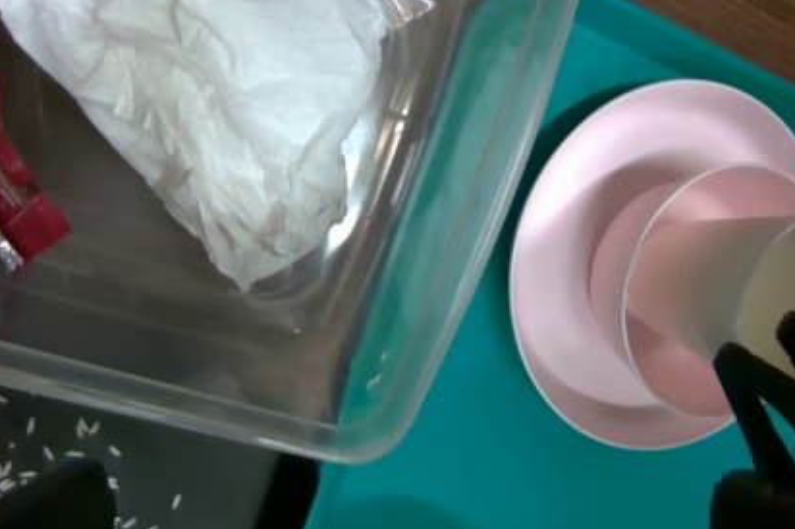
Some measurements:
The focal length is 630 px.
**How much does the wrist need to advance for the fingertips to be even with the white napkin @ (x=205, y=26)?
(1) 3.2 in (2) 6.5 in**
2

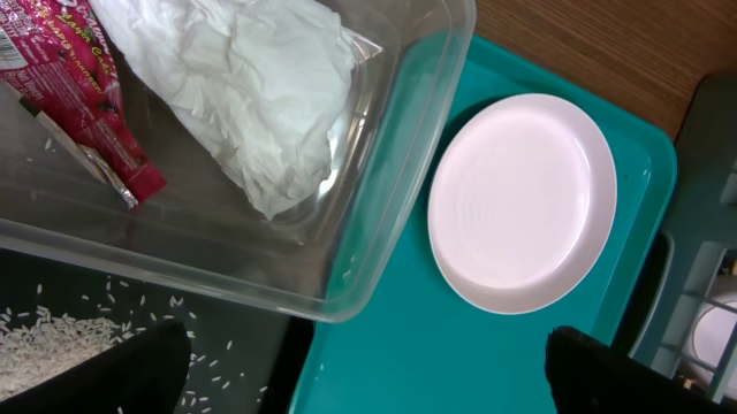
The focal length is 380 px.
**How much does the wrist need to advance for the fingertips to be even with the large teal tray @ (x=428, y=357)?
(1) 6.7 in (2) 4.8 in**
1

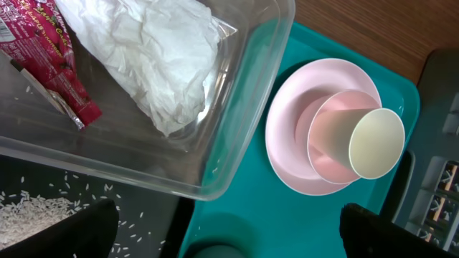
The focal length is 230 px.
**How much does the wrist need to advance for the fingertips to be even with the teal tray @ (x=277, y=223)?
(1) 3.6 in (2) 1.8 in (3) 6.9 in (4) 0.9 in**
3

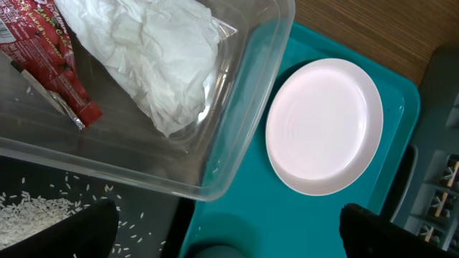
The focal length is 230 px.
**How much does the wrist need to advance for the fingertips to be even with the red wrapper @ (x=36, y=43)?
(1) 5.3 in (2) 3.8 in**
1

